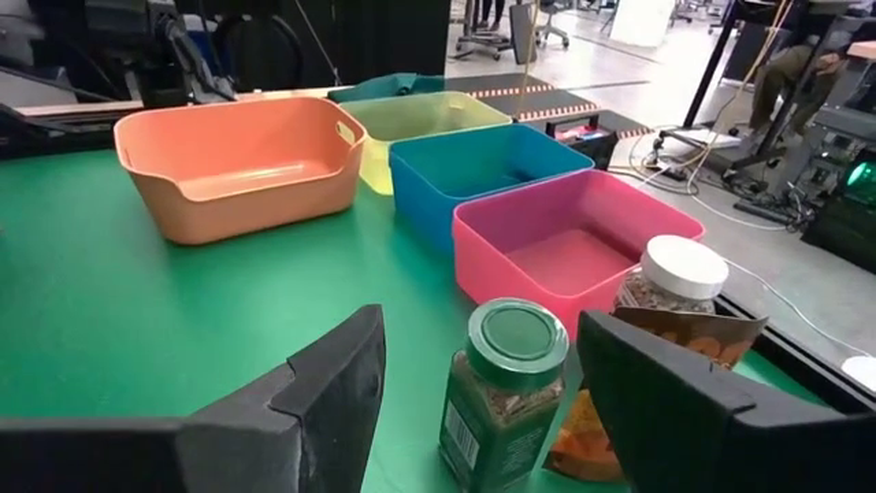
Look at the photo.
Question: Which way do you tap the white-lidded jar at (x=674, y=274), right or left in this view, to open the gap between it and the dark green jar at (x=500, y=397)?
A. left
B. right
Answer: B. right

Question: When swapping the white-lidded jar at (x=674, y=274) and the dark green jar at (x=500, y=397), which object travels toward the right of the frame: the dark green jar at (x=500, y=397) or the white-lidded jar at (x=674, y=274)?
A. the white-lidded jar
B. the dark green jar
Answer: B. the dark green jar

Question: A graduated filter darkens the photo progressively toward its top edge. Which of the dark green jar at (x=500, y=397) or the white-lidded jar at (x=674, y=274) gets darkened more?
A. the dark green jar
B. the white-lidded jar
Answer: B. the white-lidded jar

